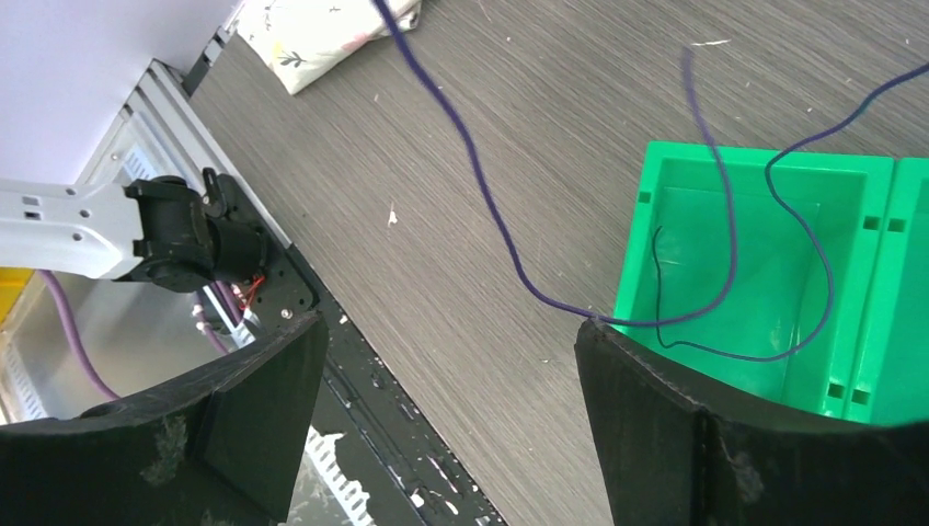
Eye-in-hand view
Could you estimate how far the green plastic two-compartment bin at (834,186) is from the fingertips of the gripper?
Answer: Approximately 0.256 meters
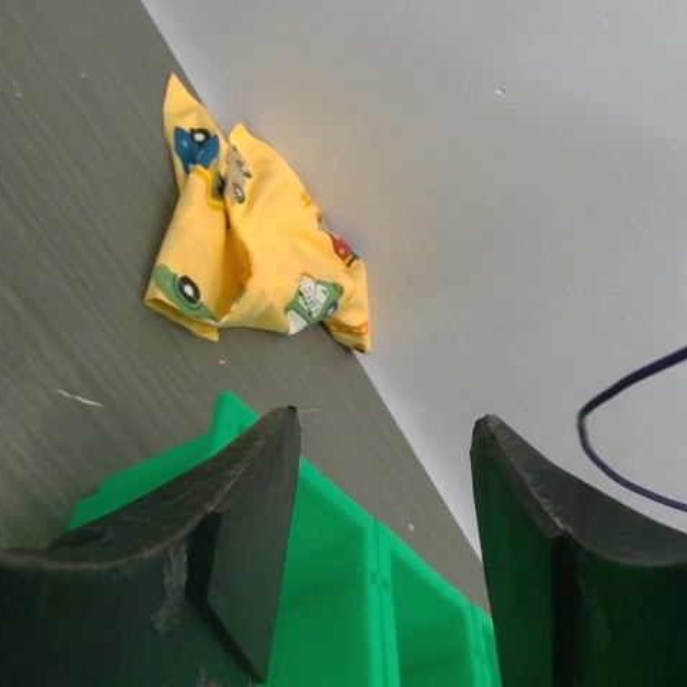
Could you estimate how far the yellow printed cloth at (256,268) is from the fingertips of the gripper?
Answer: Approximately 0.276 meters
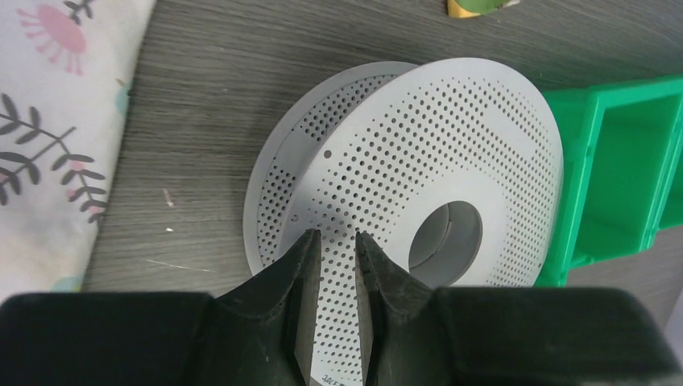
Could you estimate how far the patterned cloth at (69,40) is from the fingertips of the gripper?
Answer: Approximately 0.128 meters
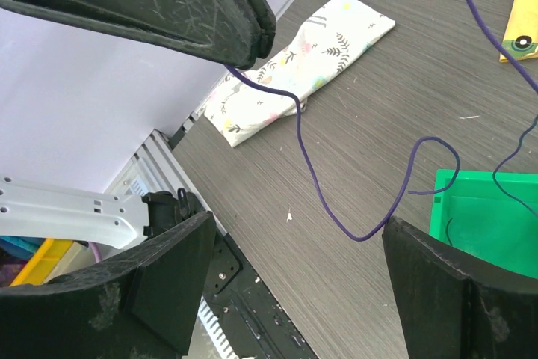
Could you estimate how far the green plastic two-compartment bin at (495,231) is from the fingertips of the gripper?
Answer: Approximately 0.325 meters
